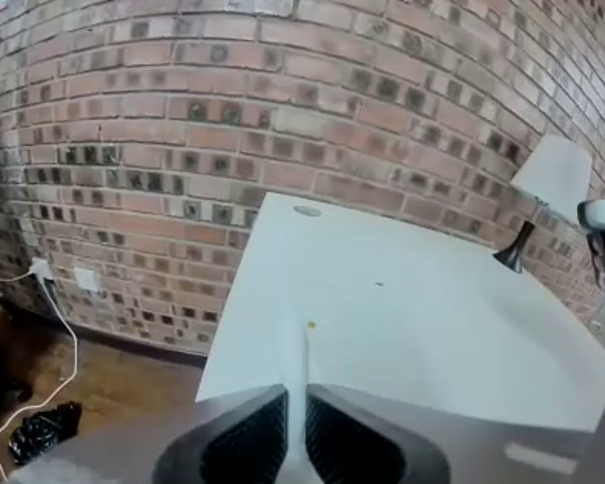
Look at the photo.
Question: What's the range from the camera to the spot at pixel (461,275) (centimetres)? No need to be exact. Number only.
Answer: 38

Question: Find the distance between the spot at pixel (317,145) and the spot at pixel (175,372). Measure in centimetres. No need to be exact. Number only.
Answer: 98

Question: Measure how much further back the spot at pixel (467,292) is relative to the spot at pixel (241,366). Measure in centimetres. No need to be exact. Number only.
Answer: 18

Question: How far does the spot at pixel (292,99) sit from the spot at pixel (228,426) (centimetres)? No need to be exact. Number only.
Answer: 55

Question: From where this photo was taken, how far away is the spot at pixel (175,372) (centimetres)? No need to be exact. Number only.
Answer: 78

